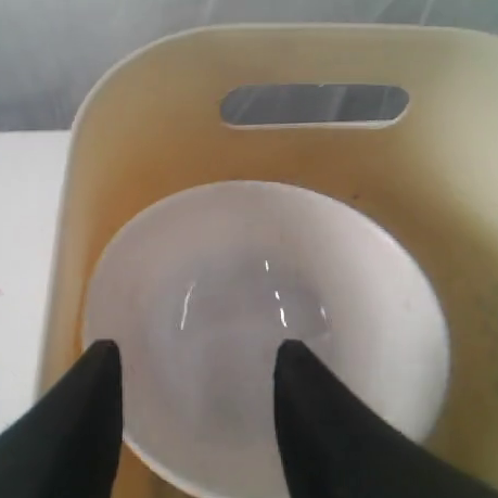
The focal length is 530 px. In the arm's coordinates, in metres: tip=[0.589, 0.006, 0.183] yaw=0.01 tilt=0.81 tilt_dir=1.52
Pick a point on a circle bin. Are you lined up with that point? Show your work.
Circle bin: pixel (445, 176)
Going straight down, the gripper lands at: (173, 446)
Offset right in the picture: about 0.111 m
Offset up in the picture: about 0.101 m
Picture right, in the arm's axes = (cos(yaw), sin(yaw)) = (cos(0.01), sin(0.01)) = (1.000, 0.010)
Picture up, in the arm's axes = (-sin(yaw), cos(yaw)) = (-0.010, 1.000)
Move = offset right * picture right + offset up * picture up = 0.111 * (1.000, 0.010) + 0.101 * (-0.010, 1.000) = (0.110, 0.102) m
Goal = tip + move = (0.589, 0.006) + (0.110, 0.102) = (0.699, 0.108) m
Distance to move = sqrt(0.110^2 + 0.102^2) = 0.150 m
Lined up (within 0.02 m)? 0.150 >= 0.02, so no
